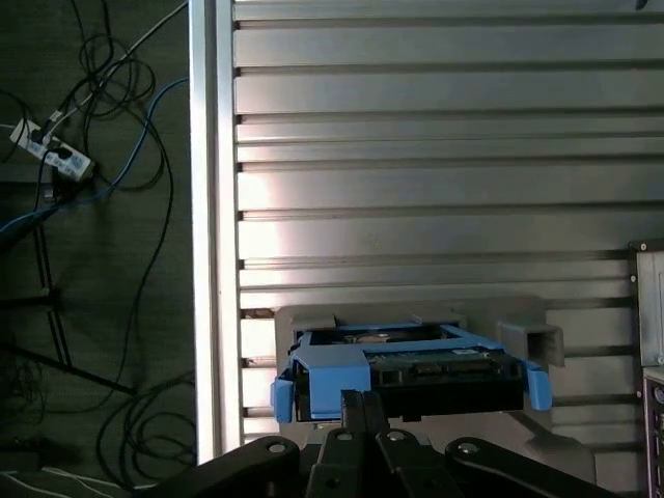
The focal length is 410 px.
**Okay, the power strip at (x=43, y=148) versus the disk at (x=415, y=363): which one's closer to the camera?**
disk

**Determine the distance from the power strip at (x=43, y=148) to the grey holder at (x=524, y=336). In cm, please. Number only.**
128.4

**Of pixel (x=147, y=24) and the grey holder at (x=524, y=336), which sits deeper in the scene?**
pixel (x=147, y=24)

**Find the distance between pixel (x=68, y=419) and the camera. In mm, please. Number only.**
1149

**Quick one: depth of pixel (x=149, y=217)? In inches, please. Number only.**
45.7

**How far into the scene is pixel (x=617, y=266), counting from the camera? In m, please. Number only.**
0.338

